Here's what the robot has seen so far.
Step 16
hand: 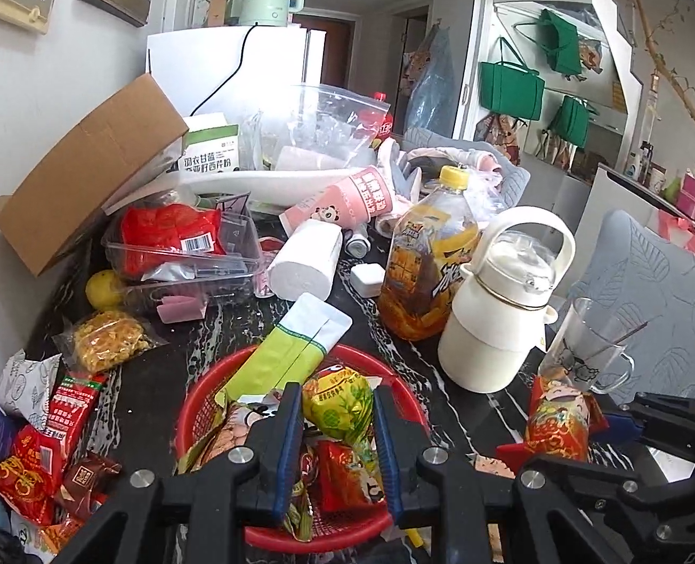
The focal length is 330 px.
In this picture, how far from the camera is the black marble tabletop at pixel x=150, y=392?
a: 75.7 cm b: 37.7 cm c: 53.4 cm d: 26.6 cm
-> d
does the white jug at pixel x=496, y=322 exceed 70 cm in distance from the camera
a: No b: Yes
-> a
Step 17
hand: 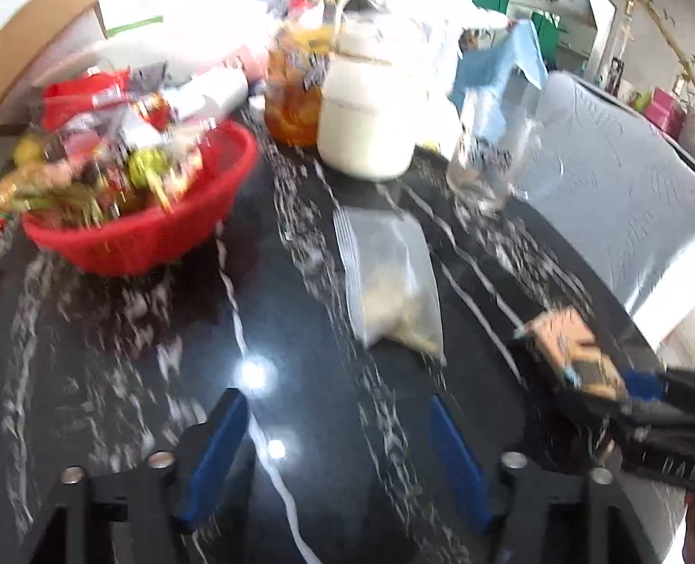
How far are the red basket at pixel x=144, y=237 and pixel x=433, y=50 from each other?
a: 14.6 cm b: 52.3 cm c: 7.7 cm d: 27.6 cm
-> d
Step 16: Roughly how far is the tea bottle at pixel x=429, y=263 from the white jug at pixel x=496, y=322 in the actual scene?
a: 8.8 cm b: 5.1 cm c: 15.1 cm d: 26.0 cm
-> a
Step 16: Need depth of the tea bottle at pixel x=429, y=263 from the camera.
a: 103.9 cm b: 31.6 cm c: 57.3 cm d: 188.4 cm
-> b
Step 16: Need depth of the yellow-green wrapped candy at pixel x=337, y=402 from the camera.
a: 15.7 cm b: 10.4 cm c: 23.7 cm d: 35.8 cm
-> b
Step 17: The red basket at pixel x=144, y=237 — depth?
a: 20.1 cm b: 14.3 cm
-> b
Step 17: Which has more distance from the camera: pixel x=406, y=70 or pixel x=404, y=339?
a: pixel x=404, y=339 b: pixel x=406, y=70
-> b
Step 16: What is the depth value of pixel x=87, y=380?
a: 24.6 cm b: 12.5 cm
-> a
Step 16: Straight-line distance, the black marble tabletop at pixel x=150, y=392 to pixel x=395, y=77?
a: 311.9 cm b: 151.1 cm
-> a
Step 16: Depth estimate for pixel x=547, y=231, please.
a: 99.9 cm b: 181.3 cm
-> b
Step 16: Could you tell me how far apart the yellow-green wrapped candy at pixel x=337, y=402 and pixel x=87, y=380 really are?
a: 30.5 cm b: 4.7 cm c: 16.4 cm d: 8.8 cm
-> a
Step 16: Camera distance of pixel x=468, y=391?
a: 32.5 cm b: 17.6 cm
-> a
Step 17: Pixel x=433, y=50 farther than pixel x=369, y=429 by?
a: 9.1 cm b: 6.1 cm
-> a
